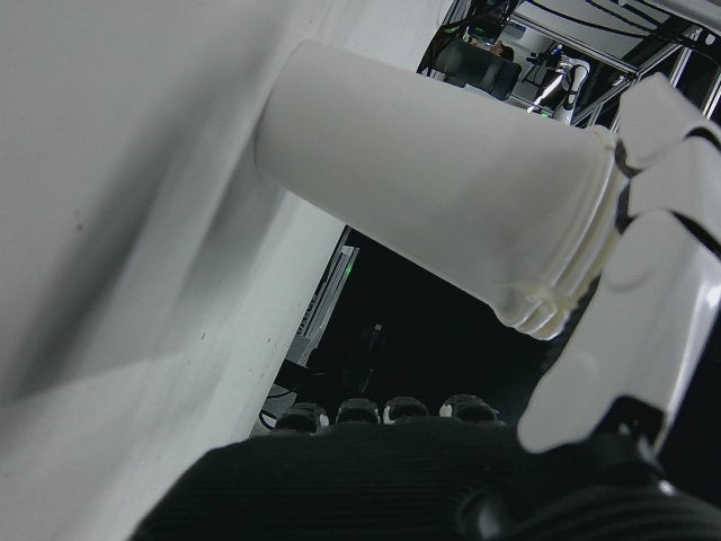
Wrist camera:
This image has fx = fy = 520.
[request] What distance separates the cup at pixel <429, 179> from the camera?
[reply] About 6.4 in.
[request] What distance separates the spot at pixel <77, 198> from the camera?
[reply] About 3.8 in.
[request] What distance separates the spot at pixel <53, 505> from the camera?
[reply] About 5.8 in.
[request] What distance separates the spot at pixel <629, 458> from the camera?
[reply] About 2.7 in.
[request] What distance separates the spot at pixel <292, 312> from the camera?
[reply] About 18.4 in.
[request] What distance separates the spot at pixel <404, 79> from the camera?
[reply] About 6.9 in.
